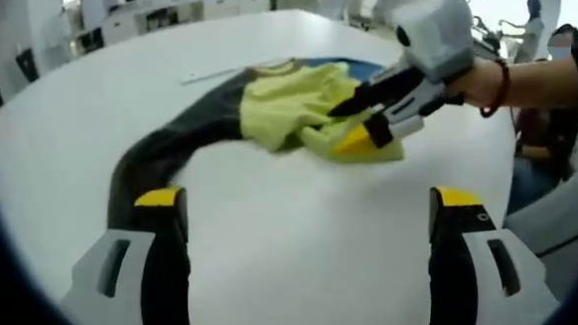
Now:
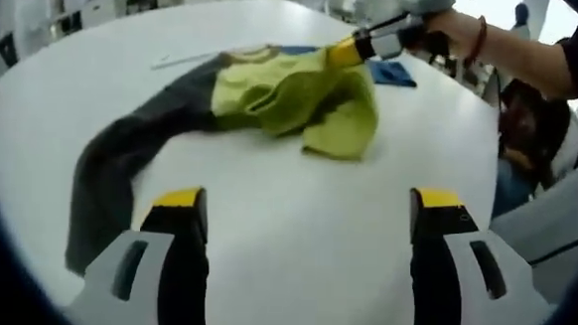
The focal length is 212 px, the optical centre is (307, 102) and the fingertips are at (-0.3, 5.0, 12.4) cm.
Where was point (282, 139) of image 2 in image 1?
[309, 147]
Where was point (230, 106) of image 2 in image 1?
[258, 118]
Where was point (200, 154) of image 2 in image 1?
[228, 162]
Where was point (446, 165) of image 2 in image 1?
[464, 165]
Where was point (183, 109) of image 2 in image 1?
[215, 121]
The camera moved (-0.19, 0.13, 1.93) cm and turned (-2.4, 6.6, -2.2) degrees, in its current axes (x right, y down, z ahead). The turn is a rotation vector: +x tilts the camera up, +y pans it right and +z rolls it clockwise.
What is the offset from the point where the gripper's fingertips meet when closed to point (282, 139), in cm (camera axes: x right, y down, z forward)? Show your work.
Same point in image 1: (309, 147)
Lens distortion: small
Without the rotation = (309, 147) rotated by (2.4, -6.6, 2.2) degrees = (283, 138)
Shift in x = 283 - 282 = 1 px, too small to triangulate
Depth: about 25.5 cm
Right of the camera = (x - centre x) * depth / focal length = (282 - 307) * 25.5 / 212 = -3.0 cm
Down from the camera = (y - centre y) * depth / focal length = (139 - 102) * 25.5 / 212 = 4.5 cm
From the fingertips = (right, down, depth) - fingertips = (-3.0, 4.5, 25.5) - (-0.3, 5.0, 12.4) = (-2.7, -0.5, 13.1) cm
Between the fingers? no
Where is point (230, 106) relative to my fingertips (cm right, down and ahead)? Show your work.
Same point in image 1: (258, 118)
Lens distortion: small
Without the rotation = (258, 118) rotated by (2.4, -6.6, 2.2) degrees = (231, 107)
Shift in x = 231 - 230 = 1 px, too small to triangulate
Depth: about 24.6 cm
Right of the camera: about -9.3 cm
Down from the camera: about 0.6 cm
From the fingertips = (right, down, depth) - fingertips = (-9.3, 0.6, 24.6) - (-0.3, 5.0, 12.4) = (-9.0, -4.4, 12.2) cm
Between the fingers? no
